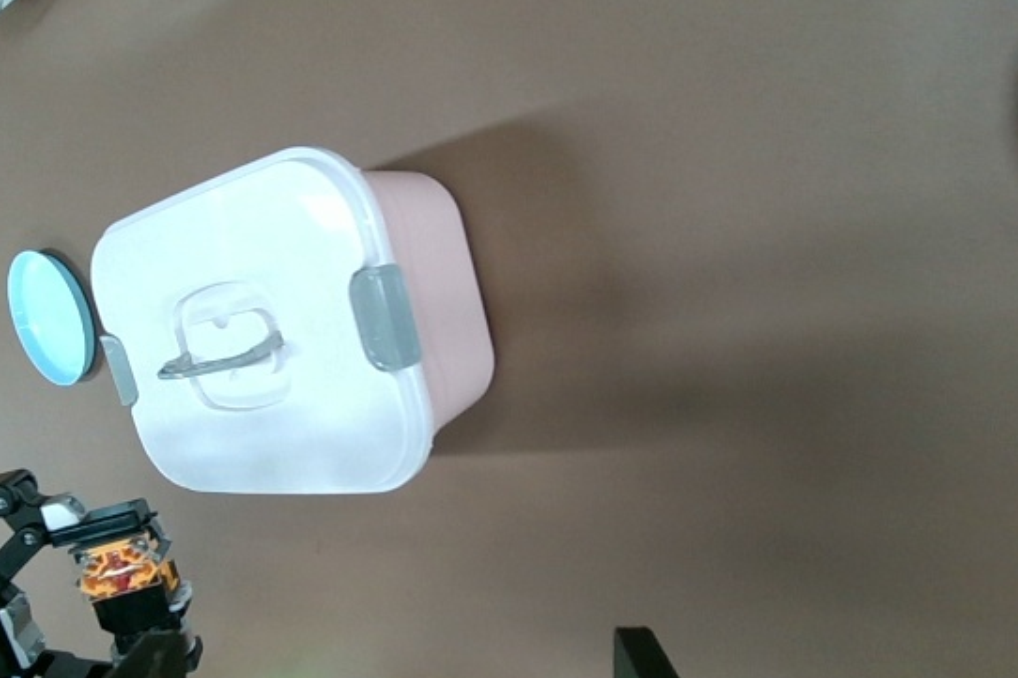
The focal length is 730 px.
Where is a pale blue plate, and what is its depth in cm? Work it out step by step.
Pixel: (49, 305)
Endpoints: (26, 252), (77, 380)
Size in the image = √((77 - 26)² + (380 - 252)²) = 138 px
Real size ≈ 17.9 cm
Depth = focal length · real size / size in the image = 730 · 17.9 / 138 = 94.7 cm
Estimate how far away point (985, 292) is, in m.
0.402
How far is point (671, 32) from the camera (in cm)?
45.6
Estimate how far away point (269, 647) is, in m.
0.921
